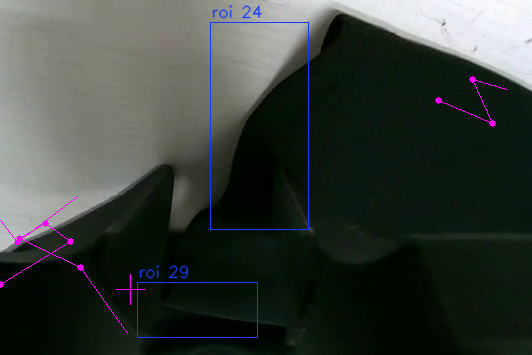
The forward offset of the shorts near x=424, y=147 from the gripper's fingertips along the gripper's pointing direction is 0.5 inches.
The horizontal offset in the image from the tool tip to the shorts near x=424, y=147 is 3.1 inches to the right.
